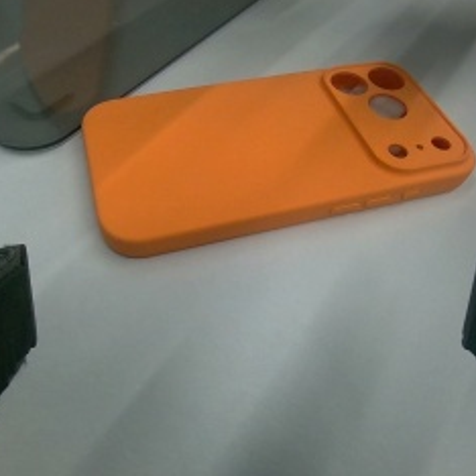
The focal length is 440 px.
- Sanity check: how long is the case really (centimeters)? Number only.
= 15.0
